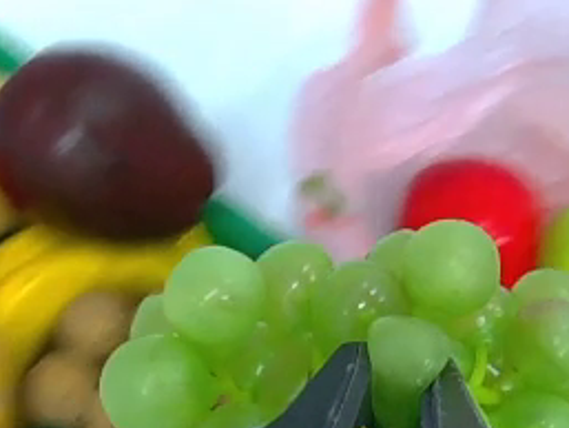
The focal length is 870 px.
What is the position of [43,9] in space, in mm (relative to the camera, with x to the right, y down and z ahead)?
(-122, -104, 481)

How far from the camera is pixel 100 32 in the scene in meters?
0.481

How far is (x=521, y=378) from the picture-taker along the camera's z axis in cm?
15.7

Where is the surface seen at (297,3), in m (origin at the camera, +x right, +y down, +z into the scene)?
(0.009, -0.117, 0.502)

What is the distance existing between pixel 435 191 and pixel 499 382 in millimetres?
234

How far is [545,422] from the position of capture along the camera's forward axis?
0.149 metres

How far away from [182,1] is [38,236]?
0.591ft

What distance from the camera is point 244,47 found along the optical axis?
1.600ft

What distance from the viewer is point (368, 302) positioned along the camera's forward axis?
6.24 inches

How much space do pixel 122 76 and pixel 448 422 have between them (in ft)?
0.838

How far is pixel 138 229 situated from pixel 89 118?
46 millimetres

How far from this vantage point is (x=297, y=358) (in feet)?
0.546

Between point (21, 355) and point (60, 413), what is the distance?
0.094 ft

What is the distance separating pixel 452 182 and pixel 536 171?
0.142 feet

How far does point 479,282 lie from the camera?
0.511 feet

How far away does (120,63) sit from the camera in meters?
0.344

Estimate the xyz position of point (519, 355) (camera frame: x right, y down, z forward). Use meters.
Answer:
(0.044, 0.027, 0.158)

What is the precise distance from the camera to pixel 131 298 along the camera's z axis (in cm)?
36.3
